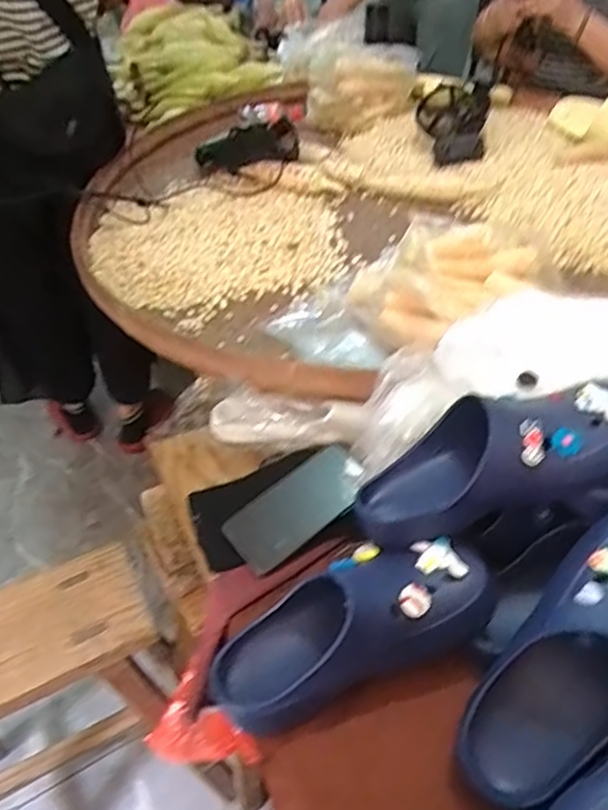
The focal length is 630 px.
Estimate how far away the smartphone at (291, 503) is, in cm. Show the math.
Edges: (239, 555), (355, 462)
Actual span across the view ≈ 16.5 cm
Apparent span = √((355 − 239)² + (555 − 462)²) = 149 px
Depth = focal length × actual span / apparent span = 630 × 16.5 / 149 = 69.8 cm
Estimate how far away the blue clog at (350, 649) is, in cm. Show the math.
Edges: (210, 695), (485, 562)
Actual span across the view ≈ 27.4 cm
Apparent span = √((485 − 210)² + (695 − 562)²) = 305 px
Depth = focal length × actual span / apparent span = 630 × 27.4 / 305 = 56.6 cm
